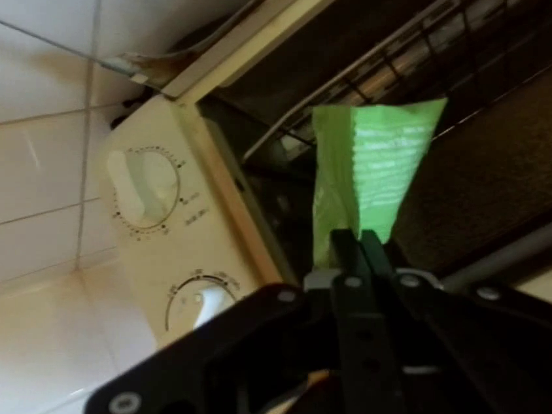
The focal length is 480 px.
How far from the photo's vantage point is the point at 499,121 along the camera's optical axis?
1.300ft

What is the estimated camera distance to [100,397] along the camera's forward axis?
0.286 feet

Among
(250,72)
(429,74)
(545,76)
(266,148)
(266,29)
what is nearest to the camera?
(266,29)

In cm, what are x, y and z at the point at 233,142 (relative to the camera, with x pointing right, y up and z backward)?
(-2.4, 3.6, -26.9)

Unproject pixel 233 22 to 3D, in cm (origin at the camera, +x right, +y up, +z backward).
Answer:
(-2.0, 8.7, -22.4)

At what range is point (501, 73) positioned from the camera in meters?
0.366

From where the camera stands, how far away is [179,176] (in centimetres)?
24.7

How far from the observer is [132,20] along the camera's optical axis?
0.228 meters

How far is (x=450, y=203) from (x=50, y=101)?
315 millimetres

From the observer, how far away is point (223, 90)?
10.31 inches

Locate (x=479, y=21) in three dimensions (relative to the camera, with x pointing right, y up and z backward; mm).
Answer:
(128, 117, -303)

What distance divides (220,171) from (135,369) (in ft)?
0.530

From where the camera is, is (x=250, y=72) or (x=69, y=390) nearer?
(x=250, y=72)

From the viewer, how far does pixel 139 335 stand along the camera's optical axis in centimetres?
48.3

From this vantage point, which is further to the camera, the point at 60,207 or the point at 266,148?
the point at 60,207

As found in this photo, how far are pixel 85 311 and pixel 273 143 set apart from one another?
28.9 cm

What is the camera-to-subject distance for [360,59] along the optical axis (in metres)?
0.296

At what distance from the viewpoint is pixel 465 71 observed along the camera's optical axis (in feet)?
1.141

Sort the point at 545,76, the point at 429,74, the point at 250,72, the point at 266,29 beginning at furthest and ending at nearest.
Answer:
1. the point at 545,76
2. the point at 429,74
3. the point at 250,72
4. the point at 266,29

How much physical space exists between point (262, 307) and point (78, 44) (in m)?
0.175

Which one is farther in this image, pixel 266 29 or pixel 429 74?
pixel 429 74

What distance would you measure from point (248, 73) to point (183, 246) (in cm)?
10.0

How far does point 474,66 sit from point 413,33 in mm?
81
